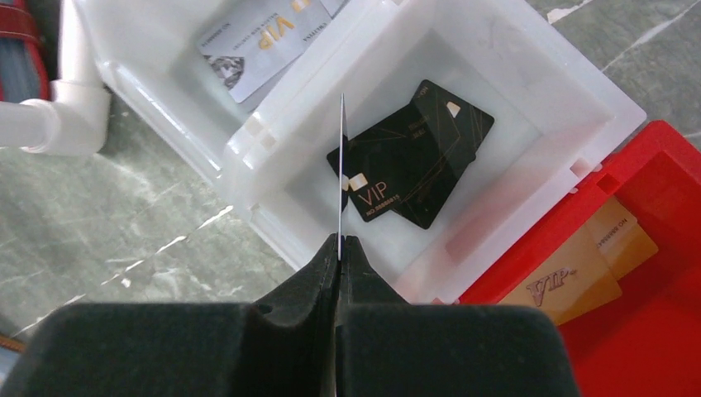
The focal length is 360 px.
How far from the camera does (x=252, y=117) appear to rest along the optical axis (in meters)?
0.172

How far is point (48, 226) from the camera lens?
0.918 ft

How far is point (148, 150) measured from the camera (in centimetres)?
26.5

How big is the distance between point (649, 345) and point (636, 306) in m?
0.029

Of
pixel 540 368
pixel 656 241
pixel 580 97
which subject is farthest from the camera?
pixel 656 241

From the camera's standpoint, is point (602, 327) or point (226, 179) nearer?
point (226, 179)

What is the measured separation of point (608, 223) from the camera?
22.6 centimetres

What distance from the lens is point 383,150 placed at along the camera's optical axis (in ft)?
0.784

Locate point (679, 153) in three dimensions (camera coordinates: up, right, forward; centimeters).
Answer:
(1.8, 13.7, 15.1)

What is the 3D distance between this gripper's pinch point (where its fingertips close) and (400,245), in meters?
0.102

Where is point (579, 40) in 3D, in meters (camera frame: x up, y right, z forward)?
(0.099, 0.140, 0.224)

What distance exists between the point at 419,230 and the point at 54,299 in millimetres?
293

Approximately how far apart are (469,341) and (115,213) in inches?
12.19

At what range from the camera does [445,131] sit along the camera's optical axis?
23.3cm

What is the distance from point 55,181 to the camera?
27.6cm

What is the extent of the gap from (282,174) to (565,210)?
14.9 centimetres

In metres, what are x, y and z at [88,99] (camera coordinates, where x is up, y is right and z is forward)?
(0.066, -0.182, 0.240)

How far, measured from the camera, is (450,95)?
23.2cm

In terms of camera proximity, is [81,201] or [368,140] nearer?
[368,140]

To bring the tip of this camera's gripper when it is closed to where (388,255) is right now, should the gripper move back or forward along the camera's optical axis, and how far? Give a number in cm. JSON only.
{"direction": "forward", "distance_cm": 9.6}

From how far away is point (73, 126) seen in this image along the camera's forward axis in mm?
231

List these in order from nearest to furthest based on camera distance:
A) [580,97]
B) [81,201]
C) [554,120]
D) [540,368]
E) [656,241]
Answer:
[540,368] → [580,97] → [554,120] → [656,241] → [81,201]

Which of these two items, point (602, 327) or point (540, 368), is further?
point (602, 327)

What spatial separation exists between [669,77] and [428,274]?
7.61 inches

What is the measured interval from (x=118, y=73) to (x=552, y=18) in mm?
272

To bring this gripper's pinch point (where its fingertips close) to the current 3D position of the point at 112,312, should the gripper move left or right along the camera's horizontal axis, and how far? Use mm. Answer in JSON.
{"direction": "left", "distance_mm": 17}

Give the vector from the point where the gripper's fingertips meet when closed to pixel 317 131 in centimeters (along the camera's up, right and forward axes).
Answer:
(5.5, -1.7, 5.3)
